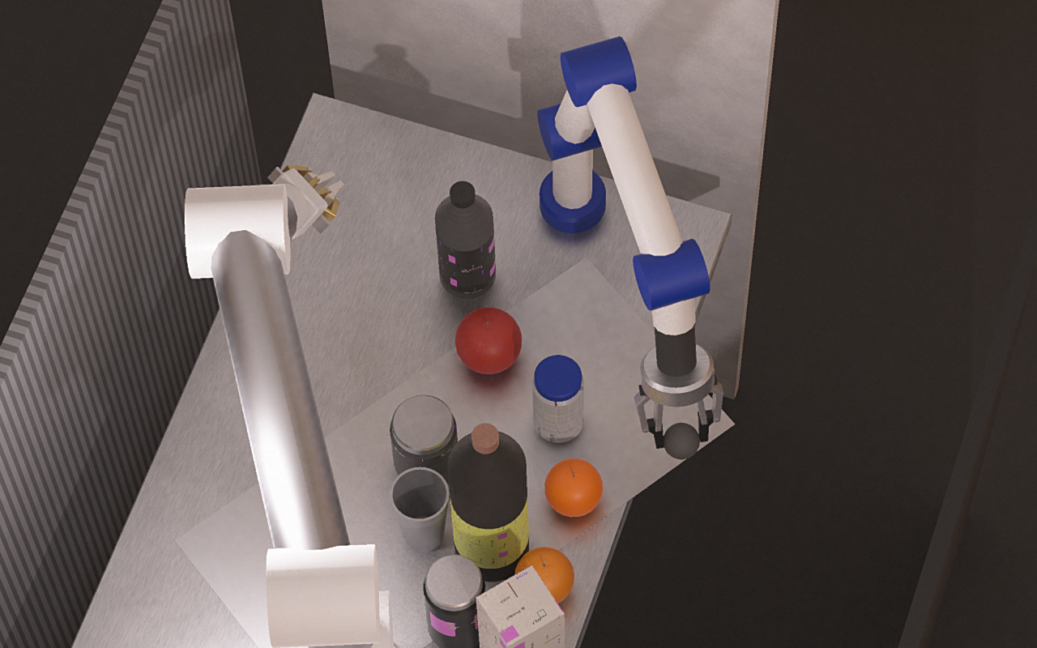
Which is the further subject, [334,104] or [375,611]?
[334,104]

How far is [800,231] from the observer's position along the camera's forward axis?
4.662m

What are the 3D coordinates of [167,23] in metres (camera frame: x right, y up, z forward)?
(-0.412, 0.353, 3.673)

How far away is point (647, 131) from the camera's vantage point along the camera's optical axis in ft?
12.975

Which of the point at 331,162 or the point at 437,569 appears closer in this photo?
the point at 437,569

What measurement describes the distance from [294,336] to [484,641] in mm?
442

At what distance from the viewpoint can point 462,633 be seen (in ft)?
11.748

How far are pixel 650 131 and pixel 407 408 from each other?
0.536 m

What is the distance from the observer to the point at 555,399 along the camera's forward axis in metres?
3.653

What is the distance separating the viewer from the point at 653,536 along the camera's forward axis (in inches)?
174.82

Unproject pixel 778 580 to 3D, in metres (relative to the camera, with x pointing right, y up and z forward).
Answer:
(0.366, -0.360, 4.407)

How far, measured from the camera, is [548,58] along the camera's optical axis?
3881 mm

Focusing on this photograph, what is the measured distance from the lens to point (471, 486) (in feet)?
11.367

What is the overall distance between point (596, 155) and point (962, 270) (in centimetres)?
81.2

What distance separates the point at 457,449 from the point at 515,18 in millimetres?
621

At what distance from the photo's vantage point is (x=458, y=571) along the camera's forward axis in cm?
353.4

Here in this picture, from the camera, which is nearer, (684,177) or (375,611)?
(375,611)
